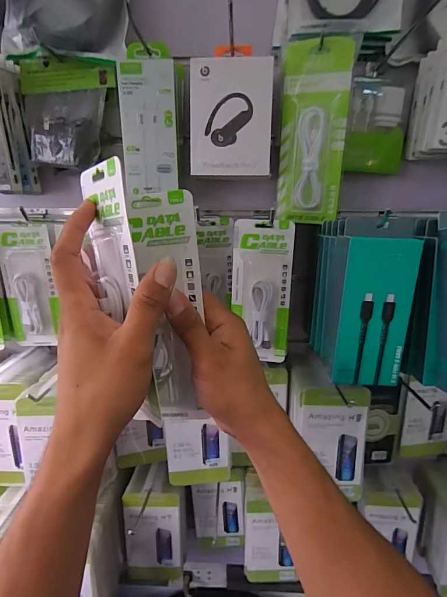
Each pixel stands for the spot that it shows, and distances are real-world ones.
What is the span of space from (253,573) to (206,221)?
1.878 feet

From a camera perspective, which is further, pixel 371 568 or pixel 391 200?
pixel 391 200

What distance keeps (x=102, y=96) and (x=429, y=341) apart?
0.482 meters

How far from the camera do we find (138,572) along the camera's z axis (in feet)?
1.850

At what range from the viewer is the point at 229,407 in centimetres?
27.0

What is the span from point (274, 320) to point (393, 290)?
17.7cm

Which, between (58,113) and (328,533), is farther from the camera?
(58,113)

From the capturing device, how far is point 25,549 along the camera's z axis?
0.716ft

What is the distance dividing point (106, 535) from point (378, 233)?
1.830 feet

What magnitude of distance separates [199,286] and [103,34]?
0.352 metres

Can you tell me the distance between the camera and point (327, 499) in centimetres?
27.1

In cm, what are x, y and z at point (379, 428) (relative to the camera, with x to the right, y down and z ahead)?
(25.3, 21.0, 56.7)

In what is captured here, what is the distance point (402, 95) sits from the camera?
1.504 feet

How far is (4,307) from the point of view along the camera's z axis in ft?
1.760

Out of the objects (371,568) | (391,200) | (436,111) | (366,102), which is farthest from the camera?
(391,200)

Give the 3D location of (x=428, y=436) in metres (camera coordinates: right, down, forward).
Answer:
(0.339, 0.227, 0.579)

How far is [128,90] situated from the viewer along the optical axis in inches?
15.92

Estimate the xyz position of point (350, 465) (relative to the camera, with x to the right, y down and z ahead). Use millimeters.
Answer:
(175, 229, 483)

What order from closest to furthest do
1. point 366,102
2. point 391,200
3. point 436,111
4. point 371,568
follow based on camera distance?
point 371,568
point 436,111
point 366,102
point 391,200

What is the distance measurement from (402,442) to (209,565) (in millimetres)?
487

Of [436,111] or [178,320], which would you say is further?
[436,111]

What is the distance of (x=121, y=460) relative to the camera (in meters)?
0.565

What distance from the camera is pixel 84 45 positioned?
417 mm
